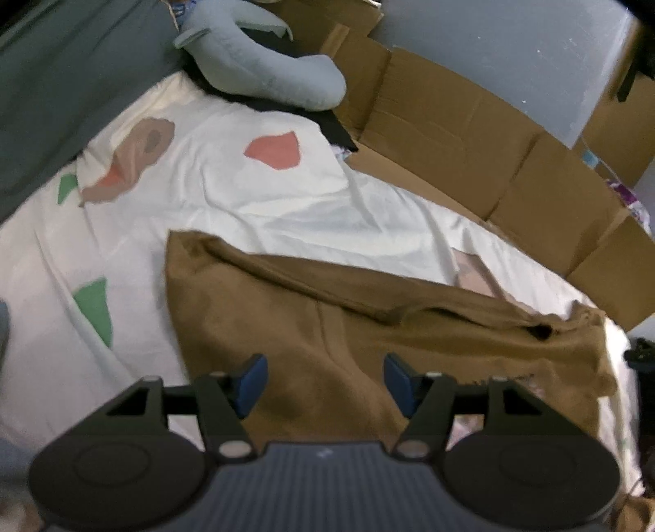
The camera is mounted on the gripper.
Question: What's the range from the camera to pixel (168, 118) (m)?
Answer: It's 0.31 meters away.

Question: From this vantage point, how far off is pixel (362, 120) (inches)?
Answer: That's 21 inches.

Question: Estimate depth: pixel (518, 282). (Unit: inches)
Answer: Estimated at 15 inches.

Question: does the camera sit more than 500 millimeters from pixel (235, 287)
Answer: no

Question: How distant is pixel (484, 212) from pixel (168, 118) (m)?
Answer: Roughly 0.55 meters.

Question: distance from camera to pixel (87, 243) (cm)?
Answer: Depth: 22 centimeters.

